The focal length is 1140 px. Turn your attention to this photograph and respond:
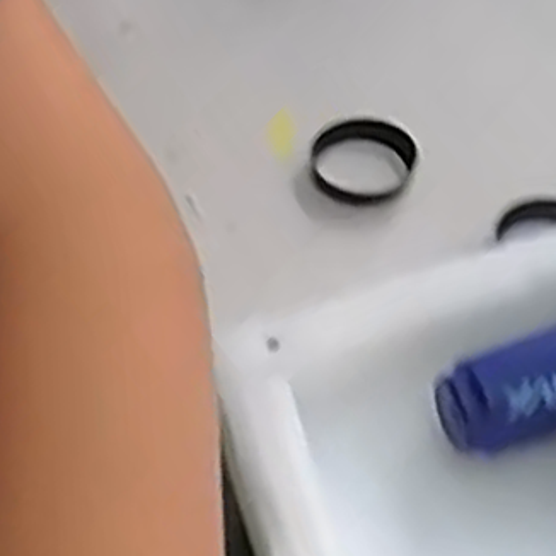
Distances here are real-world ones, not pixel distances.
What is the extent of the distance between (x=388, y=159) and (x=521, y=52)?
0.491ft

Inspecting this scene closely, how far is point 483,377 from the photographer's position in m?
0.347

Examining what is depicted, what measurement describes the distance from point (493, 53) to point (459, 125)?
4.9 centimetres

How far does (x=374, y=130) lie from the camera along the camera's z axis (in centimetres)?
48.4

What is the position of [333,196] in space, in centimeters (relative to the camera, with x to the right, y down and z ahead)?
(2.3, -3.3, 46.2)

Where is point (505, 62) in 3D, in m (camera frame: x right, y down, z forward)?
(0.118, -0.112, 0.585)

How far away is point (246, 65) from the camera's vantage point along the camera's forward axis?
24.33 inches

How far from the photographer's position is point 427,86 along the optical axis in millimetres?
579

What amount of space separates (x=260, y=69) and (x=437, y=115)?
10.5cm

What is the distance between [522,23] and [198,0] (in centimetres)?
17.9

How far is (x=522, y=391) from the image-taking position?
0.345m

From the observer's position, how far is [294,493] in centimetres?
33.0

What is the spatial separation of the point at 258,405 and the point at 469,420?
0.065m

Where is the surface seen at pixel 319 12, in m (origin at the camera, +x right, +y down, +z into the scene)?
(0.022, -0.143, 0.607)

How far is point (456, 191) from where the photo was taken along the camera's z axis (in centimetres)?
54.9

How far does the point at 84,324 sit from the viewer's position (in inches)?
10.52

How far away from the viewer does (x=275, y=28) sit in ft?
2.020
